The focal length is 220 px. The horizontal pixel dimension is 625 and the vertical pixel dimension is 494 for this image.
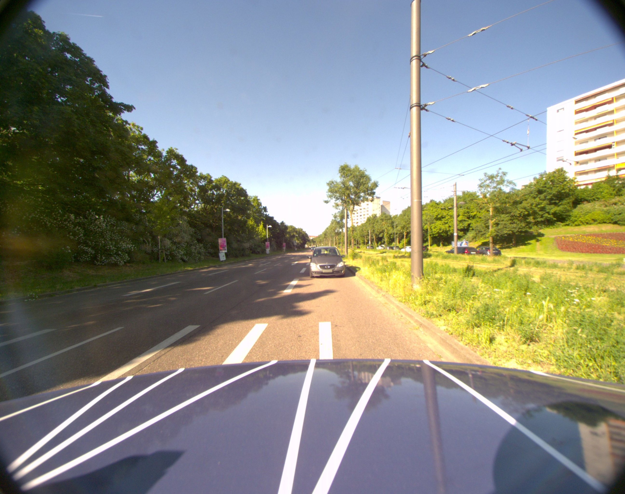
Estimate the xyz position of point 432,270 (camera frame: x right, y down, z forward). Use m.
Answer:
(5.57, 0.98, 10.27)

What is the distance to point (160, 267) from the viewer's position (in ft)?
56.8

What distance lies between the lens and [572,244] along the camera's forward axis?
97.3 ft

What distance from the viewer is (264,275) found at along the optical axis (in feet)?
45.2

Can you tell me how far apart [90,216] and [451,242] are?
193 feet

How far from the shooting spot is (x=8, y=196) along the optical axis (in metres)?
8.68

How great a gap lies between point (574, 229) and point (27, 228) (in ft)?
195

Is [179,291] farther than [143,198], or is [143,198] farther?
[143,198]

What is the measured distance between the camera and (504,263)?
1517 centimetres

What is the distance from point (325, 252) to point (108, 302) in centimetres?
928

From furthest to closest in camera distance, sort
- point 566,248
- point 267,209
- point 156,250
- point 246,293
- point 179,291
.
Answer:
point 267,209, point 566,248, point 156,250, point 179,291, point 246,293

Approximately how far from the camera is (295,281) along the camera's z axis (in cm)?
1077

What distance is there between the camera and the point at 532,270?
1279 cm

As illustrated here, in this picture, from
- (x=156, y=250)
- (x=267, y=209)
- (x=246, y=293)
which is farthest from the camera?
(x=267, y=209)

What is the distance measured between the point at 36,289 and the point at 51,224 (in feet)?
16.4

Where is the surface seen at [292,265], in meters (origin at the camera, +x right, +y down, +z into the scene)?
(-1.96, 1.49, 19.89)

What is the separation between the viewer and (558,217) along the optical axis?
35467 mm

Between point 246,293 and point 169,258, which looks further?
point 169,258

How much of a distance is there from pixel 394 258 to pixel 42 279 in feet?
80.9

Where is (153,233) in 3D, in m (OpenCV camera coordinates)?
(-14.98, -1.50, 20.47)

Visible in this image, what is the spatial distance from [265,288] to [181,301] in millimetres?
3073

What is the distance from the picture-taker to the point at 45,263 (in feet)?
39.0

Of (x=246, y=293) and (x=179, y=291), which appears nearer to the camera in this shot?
(x=246, y=293)
